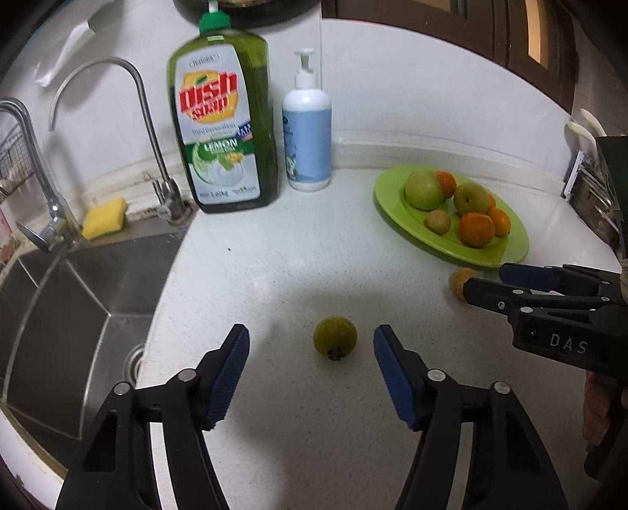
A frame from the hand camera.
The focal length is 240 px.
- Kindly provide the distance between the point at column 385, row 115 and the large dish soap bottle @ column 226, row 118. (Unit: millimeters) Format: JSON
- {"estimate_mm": 252}
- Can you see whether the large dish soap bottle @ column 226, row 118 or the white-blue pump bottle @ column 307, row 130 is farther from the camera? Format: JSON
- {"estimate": "white-blue pump bottle"}
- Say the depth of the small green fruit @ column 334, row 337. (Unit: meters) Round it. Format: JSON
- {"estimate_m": 0.14}
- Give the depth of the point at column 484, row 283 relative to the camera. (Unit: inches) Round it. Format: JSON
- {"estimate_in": 5}
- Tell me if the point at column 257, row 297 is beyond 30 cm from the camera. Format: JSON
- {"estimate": false}
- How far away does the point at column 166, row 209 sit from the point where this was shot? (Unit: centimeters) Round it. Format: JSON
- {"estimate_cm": 27}
